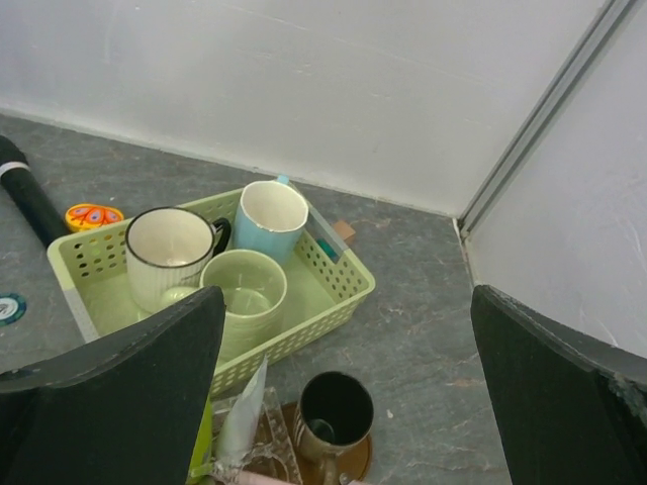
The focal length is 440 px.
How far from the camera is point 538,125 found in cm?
63.9

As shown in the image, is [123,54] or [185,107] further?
[185,107]

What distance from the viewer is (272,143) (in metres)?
0.721

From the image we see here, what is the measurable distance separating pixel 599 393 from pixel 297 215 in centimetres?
48.2

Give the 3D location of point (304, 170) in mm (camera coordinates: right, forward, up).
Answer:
(-31, 751, 123)

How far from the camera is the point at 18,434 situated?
6.0 cm

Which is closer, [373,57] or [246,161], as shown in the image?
[373,57]

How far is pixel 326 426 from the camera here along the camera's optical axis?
17.32 inches

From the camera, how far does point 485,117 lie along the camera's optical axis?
666 mm

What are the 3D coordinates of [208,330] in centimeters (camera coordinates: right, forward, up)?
(-3.4, 13.4, -2.7)

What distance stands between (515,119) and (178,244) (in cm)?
52.7

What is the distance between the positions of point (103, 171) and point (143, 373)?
2.074 ft

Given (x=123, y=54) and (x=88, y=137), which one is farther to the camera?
(x=88, y=137)

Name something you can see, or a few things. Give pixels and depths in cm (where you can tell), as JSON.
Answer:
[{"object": "green basket", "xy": [355, 278], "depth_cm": 53.8}, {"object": "blue mug", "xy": [271, 217]}, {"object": "tray", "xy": [366, 467]}, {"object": "dark mug", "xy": [335, 409], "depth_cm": 42.4}, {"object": "white mug", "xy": [168, 258]}, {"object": "green mug", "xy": [244, 293], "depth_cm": 53.0}]

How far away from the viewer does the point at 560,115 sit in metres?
0.611

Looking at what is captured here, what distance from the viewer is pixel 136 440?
0.091 meters

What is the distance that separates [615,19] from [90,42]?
2.290ft

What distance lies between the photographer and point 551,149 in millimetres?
617
